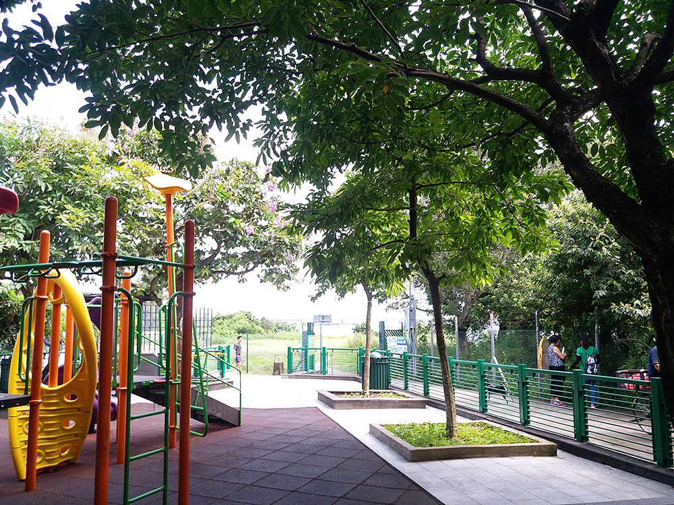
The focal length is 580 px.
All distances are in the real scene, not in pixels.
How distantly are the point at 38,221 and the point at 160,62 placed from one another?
421 inches

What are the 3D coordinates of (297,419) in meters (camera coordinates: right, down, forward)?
(-0.78, 3.33, 11.54)

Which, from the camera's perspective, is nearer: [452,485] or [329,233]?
[452,485]

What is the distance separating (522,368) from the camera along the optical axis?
9.80 metres

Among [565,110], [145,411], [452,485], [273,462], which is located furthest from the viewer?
[145,411]

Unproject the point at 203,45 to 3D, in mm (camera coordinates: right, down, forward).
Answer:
(-1375, -2141, 6000)

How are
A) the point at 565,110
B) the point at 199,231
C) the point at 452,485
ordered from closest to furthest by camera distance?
the point at 565,110 → the point at 452,485 → the point at 199,231

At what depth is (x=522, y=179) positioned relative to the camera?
26.4ft

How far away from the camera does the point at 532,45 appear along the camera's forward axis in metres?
7.31

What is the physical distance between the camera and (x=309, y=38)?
17.1 feet

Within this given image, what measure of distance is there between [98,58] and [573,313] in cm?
1328

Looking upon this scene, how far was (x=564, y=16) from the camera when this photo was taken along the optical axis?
4848mm

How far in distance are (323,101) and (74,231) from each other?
32.4ft

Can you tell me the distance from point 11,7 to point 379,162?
13.8 feet

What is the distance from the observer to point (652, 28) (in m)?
6.28

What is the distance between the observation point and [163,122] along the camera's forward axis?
6.01 metres

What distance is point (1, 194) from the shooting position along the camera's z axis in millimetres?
4996

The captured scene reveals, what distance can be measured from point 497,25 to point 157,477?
7.03 metres

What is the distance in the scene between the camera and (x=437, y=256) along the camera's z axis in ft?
32.2

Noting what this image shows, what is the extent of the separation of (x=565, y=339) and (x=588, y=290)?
2.04m

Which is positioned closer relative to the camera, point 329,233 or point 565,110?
point 565,110

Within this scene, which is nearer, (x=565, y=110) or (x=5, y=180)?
(x=565, y=110)

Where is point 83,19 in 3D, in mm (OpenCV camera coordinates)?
(-2145, -1974, 4910)
